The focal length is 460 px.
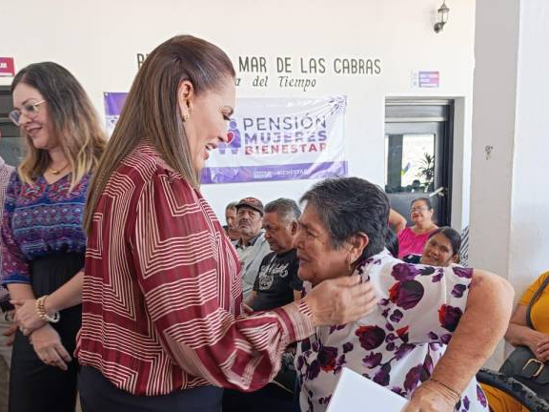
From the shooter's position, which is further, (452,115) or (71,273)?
(452,115)

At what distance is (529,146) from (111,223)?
2173mm

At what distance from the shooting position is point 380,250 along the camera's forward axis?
1.28 metres

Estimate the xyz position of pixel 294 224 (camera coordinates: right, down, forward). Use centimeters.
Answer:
(12, 11, 264)

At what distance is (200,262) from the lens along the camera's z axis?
76 cm

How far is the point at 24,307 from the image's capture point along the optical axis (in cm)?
130

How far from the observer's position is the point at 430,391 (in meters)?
1.09

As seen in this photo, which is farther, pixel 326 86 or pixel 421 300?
pixel 326 86

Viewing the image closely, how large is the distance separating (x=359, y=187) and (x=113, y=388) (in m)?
0.79

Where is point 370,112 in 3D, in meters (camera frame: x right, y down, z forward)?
(1.03, -1.01, 4.98)

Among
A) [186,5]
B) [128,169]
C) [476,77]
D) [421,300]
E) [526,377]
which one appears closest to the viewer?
[128,169]

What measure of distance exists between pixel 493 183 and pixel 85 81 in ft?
11.2

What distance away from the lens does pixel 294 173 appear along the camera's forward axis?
4839mm

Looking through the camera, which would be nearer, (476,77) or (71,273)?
(71,273)

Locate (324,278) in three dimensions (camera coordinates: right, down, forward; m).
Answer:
(0.14, 0.20, 1.29)

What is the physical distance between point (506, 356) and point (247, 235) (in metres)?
1.83

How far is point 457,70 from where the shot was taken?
205 inches

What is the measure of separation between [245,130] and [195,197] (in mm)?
3880

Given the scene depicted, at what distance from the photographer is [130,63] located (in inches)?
164

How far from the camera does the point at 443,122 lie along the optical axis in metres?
5.45

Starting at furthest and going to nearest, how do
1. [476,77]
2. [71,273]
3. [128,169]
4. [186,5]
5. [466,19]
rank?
[466,19]
[186,5]
[476,77]
[71,273]
[128,169]

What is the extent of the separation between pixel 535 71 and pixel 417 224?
191 centimetres

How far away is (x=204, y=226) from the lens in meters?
0.80
